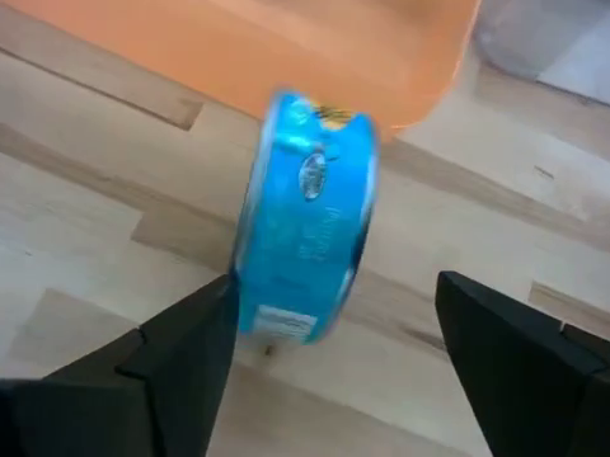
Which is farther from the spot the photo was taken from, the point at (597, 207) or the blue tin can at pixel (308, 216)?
the point at (597, 207)
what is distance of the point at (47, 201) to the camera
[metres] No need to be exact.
0.18 m
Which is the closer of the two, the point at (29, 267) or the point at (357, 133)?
the point at (357, 133)
